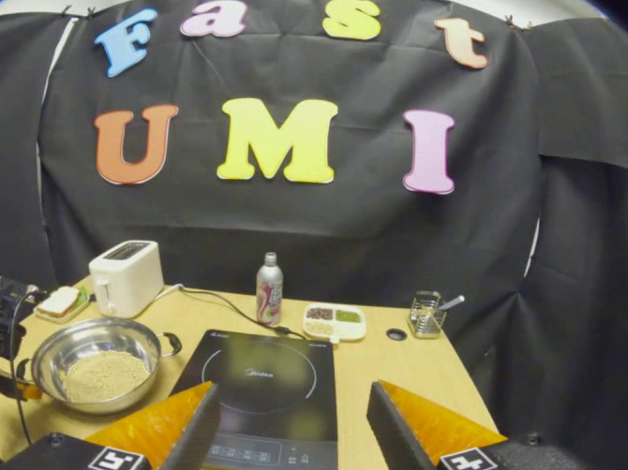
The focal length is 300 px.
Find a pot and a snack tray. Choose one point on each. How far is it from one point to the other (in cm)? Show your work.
Pot: at (97, 374), depth: about 46.0 cm
Snack tray: at (334, 322), depth: about 73.1 cm
Offset in the image plane: about 48.6 cm
Depth offset = 73.1 - 46.0 = 27.1 cm
Straight-line distance = sqrt(offset in the image plane^2 + depth offset^2) = sqrt(48.6^2 + 27.1^2) = 55.6 cm
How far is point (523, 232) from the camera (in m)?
0.790
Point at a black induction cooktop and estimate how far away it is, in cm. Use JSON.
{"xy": [265, 392], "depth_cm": 45.0}
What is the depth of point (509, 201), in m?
0.767
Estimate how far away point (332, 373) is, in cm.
50.7
